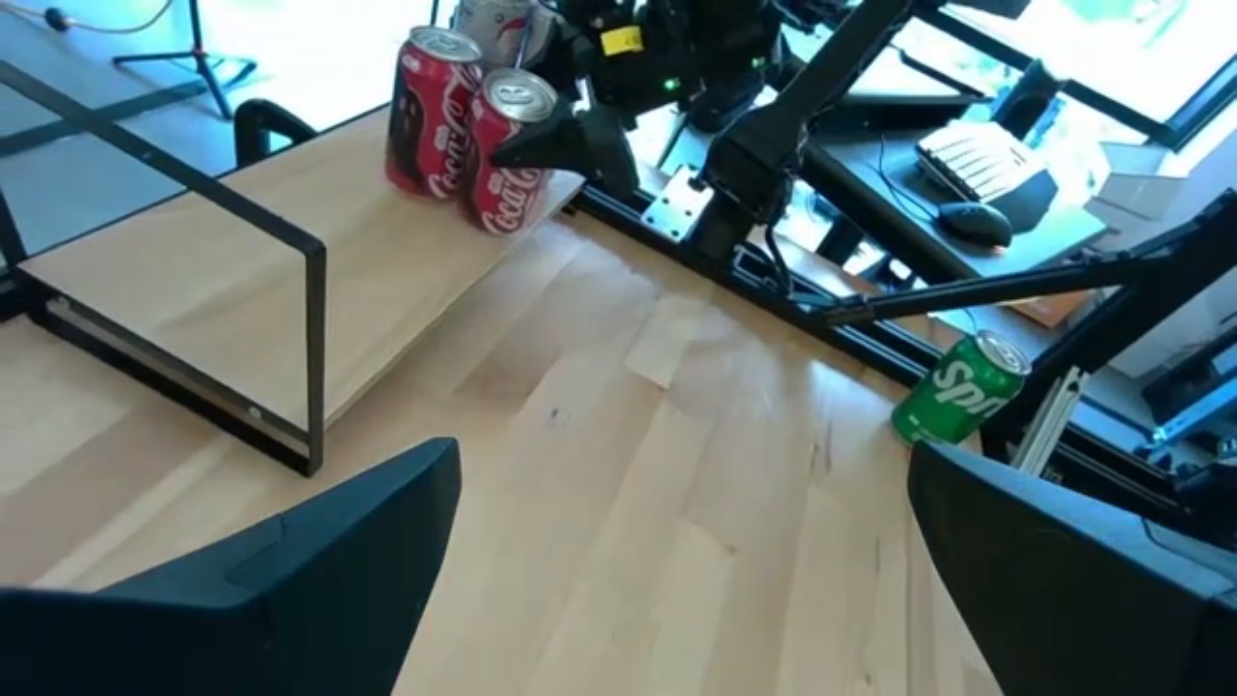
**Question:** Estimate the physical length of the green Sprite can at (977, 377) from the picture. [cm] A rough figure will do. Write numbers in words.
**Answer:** twelve centimetres

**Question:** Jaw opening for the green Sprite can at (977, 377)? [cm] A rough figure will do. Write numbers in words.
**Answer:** six centimetres

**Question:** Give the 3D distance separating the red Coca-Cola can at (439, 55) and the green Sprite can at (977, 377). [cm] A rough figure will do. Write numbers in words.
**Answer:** fifty-one centimetres

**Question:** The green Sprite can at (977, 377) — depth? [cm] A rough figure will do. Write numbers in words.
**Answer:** fifty-four centimetres

